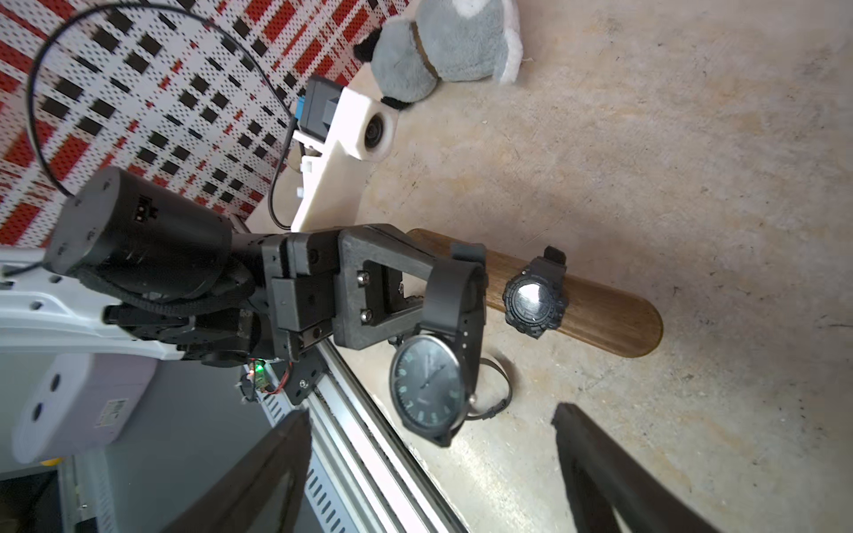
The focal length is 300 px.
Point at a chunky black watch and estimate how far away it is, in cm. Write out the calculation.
Pixel: (534, 300)
Endpoints: (503, 294), (562, 291)
Size in the image = √((562 − 503)² + (294 − 291)²) = 59 px
True size ≈ 4.9 cm
Distance = focal length × true size / size in the image = 300 × 4.9 / 59 = 24.9 cm
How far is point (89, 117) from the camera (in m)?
0.410
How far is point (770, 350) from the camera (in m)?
0.267
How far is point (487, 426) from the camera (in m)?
0.336
